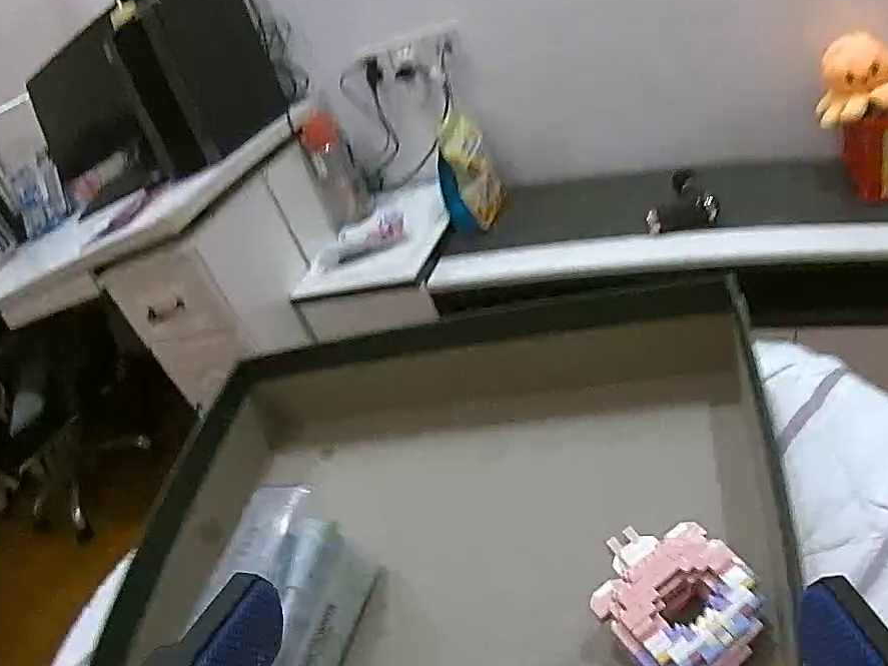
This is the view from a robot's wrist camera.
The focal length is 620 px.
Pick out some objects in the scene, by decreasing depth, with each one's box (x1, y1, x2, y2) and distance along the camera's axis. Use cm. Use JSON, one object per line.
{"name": "black office chair", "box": [32, 310, 153, 542], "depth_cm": 147.2}
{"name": "yellow snack bag", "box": [437, 107, 506, 233], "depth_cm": 116.3}
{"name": "black computer monitor", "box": [27, 13, 161, 209], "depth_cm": 110.8}

